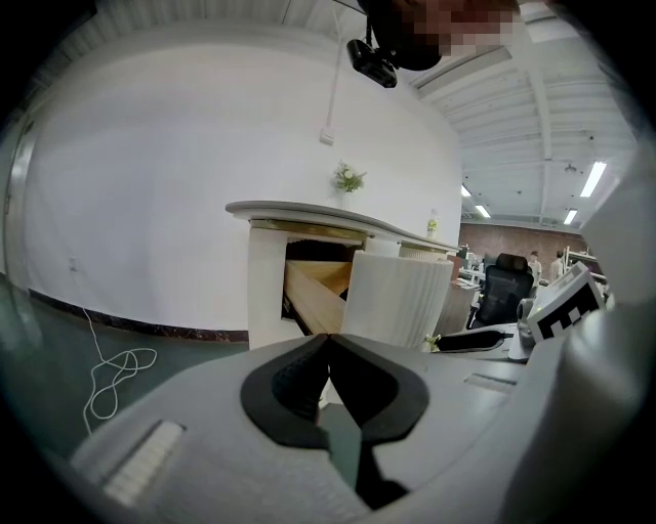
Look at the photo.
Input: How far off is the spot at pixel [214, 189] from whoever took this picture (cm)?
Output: 63.7 centimetres.
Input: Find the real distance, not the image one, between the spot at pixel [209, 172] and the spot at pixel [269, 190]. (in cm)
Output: 33.0 centimetres.
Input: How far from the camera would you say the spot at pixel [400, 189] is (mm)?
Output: 1098 millimetres.
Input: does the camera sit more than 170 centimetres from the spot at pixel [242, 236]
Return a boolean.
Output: False
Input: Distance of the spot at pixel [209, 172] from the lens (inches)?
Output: 23.8 inches.
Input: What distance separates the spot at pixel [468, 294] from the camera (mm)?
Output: 1286 millimetres.
